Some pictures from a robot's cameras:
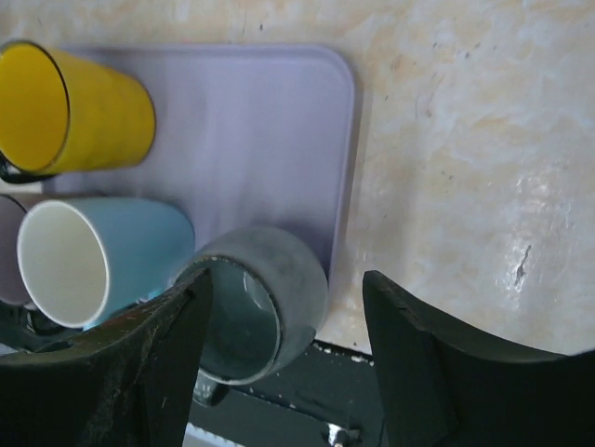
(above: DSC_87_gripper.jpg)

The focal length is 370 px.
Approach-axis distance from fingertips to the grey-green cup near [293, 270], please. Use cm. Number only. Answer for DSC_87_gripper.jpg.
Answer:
4.1
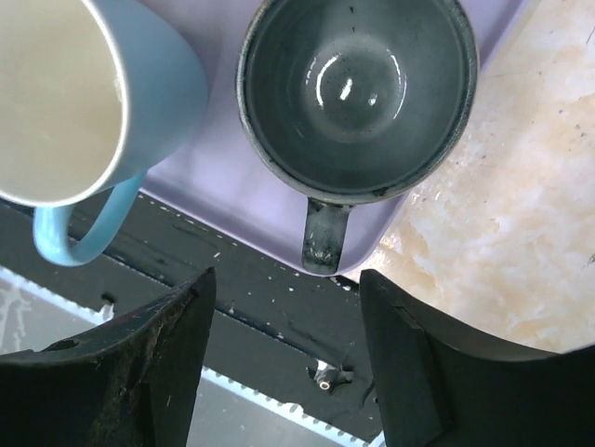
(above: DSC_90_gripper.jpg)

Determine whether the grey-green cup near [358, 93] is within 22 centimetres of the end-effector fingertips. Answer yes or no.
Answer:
Yes.
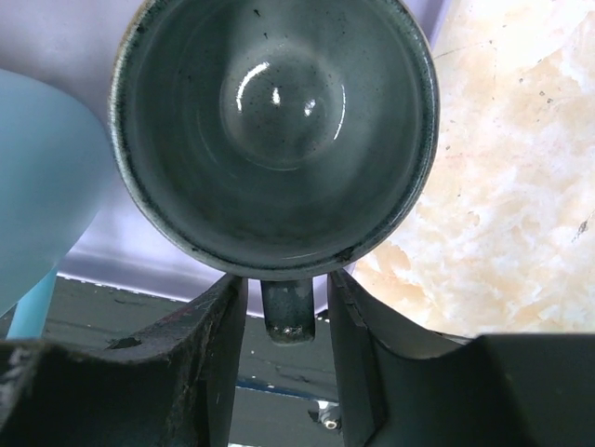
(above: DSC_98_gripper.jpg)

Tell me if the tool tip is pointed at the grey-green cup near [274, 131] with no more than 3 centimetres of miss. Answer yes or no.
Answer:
No.
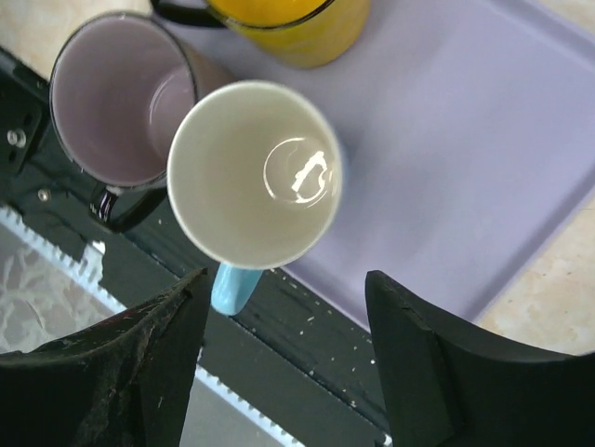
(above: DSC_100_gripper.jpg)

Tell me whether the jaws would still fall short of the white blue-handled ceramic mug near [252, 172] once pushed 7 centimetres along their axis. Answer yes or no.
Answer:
Yes.
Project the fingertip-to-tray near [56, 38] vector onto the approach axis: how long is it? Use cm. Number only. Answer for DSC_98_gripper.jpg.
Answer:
8.2
